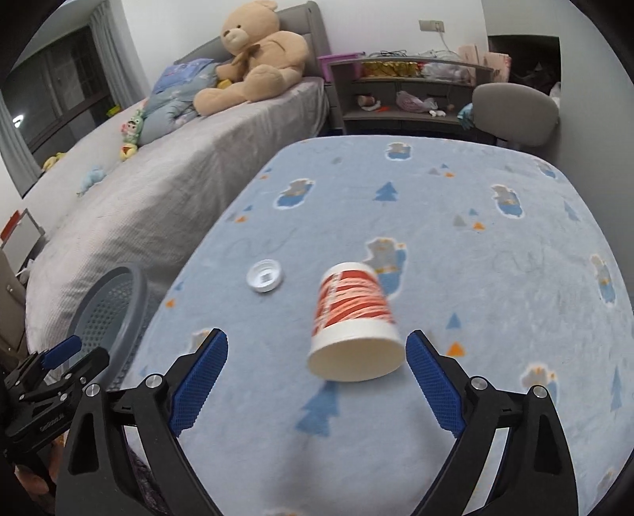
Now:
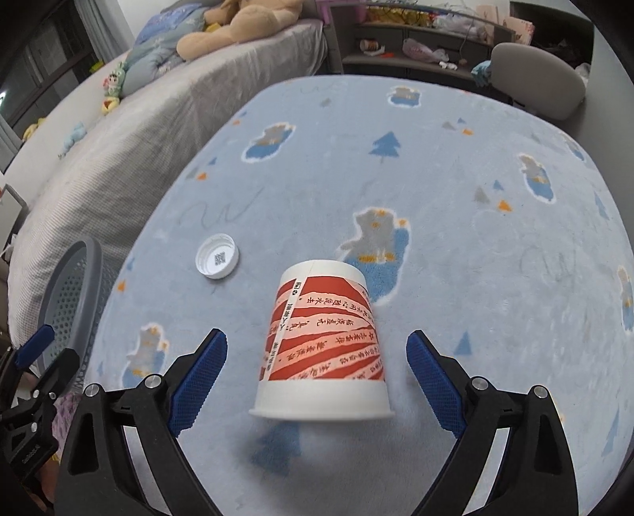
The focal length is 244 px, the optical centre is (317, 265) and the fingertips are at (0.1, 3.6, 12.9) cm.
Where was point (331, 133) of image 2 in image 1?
[344, 185]
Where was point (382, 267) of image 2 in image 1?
[388, 275]
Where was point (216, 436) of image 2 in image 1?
[264, 411]
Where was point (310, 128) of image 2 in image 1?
[326, 182]
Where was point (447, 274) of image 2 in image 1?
[436, 276]
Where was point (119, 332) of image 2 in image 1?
[167, 340]
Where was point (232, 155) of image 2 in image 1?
[265, 203]
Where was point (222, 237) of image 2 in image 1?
[268, 262]
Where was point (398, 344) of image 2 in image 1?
[405, 324]
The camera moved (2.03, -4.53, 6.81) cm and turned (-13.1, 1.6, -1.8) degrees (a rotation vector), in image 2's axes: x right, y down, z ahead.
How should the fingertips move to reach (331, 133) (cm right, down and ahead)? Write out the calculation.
Match in image 1: (344, 185)
Lens distortion: too large to triangulate
Estimated depth: about 26.8 cm
Right of the camera: about 1.8 cm
Down from the camera: about -16.3 cm
From the fingertips = (right, down, depth) - fingertips = (1.8, -16.3, 26.8) - (0.1, 3.6, 12.9) = (1.7, -19.9, 13.9) cm
Would closing now pinch that exact spot? no
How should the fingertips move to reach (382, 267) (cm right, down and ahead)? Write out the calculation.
Match in image 1: (388, 275)
Lens distortion: small
With the camera's turn undone = (388, 275) rotated by (13.1, -1.6, 1.8) degrees = (382, 221)
Parallax in y = 221 - 267 = -46 px
Pixels from centre = 221 - 265 = -44 px
Depth = (focal length * move down - pixels from centre * move ahead) / parallax = (244 * (-4.53) - (-44) * 6.81) / (-46) = (-1105.32 - (-299.64)) / (-46) = -805.68 / (-46) = 17.5 cm
Right of the camera = (x - centre x) * depth / focal length = (382 - 317) * 17.5 / 244 = 4.7 cm
Down from the camera = (y - centre y) * depth / focal length = (267 - 265) * 17.5 / 244 = 0.1 cm
From the fingertips = (right, down, depth) - fingertips = (4.7, 0.1, 17.5) - (0.1, 3.6, 12.9) = (4.6, -3.5, 4.6) cm
Would closing now pinch that exact spot? no
